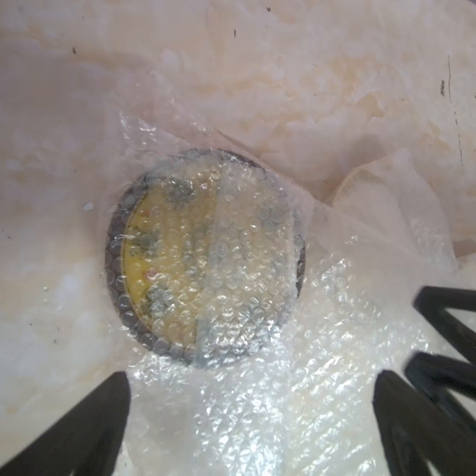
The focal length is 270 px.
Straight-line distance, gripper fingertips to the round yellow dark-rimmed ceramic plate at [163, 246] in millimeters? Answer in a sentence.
The round yellow dark-rimmed ceramic plate is 131 mm away.
